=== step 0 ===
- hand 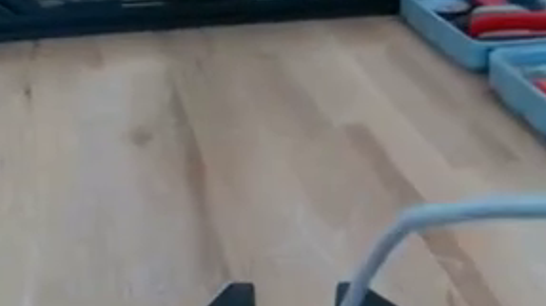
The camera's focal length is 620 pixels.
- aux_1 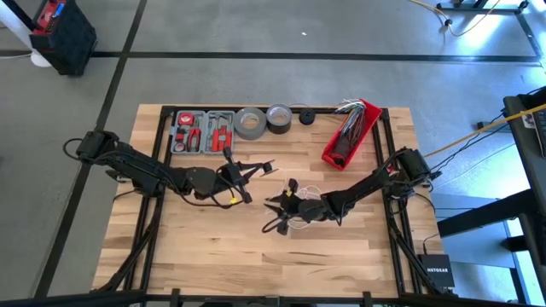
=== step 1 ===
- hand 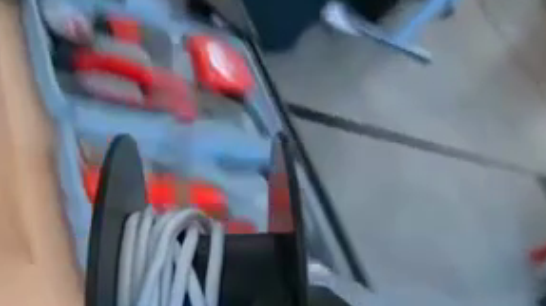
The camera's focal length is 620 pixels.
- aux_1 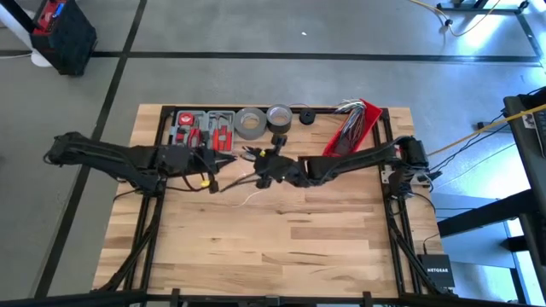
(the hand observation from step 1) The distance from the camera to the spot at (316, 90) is 2.48 m.
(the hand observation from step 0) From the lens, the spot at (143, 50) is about 0.45 m away.
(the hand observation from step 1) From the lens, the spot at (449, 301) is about 2.13 m away.
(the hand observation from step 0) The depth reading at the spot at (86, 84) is 0.40 m.
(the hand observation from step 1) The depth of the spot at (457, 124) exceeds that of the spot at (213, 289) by 3.07 m.
